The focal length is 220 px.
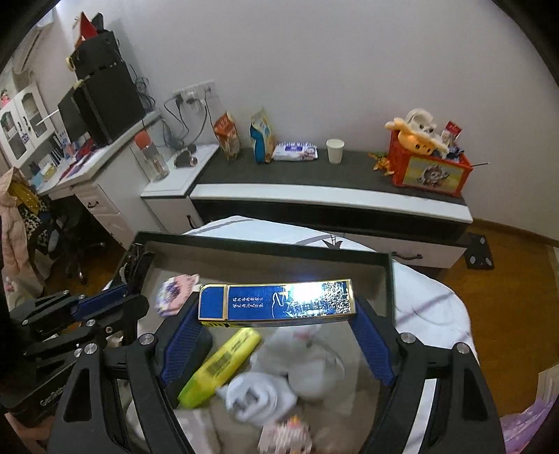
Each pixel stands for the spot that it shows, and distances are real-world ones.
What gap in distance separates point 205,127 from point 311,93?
21.70 inches

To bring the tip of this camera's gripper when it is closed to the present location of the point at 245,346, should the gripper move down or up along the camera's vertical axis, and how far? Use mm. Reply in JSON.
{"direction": "down", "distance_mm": 60}

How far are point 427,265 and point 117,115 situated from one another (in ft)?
5.341

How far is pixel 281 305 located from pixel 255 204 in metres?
0.735

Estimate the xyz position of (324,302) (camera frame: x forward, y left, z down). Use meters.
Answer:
(0.098, -0.023, 0.030)

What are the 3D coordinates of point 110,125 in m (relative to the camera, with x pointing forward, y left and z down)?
(0.662, 0.755, -0.521)

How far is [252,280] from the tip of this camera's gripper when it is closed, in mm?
103

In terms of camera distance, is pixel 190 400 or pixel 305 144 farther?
pixel 305 144

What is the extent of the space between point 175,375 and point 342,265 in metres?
0.161

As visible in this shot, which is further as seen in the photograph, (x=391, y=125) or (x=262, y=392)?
(x=391, y=125)

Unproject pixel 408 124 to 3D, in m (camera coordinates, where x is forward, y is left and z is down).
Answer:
(0.541, -0.444, -0.382)

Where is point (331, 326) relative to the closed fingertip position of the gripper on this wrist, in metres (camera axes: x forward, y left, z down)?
(0.060, -0.053, 0.046)

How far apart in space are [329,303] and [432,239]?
863mm

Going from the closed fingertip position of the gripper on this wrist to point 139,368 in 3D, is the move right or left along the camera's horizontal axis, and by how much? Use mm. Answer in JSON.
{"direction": "left", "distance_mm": 47}

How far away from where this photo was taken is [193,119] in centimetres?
91.9

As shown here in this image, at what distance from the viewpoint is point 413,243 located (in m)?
0.731

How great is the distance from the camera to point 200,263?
239 millimetres

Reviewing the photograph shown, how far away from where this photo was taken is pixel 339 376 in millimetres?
127

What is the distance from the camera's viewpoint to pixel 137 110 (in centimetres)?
77.8

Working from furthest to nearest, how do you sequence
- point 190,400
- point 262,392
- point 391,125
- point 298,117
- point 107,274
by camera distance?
1. point 107,274
2. point 298,117
3. point 391,125
4. point 190,400
5. point 262,392

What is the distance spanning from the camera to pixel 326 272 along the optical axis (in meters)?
0.200

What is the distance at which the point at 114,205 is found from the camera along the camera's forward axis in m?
0.760

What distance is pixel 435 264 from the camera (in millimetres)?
807

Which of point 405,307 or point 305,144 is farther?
point 305,144

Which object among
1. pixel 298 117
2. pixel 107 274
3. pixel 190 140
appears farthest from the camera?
pixel 107 274

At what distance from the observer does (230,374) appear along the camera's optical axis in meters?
0.163

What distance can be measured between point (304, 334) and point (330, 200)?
2.093ft
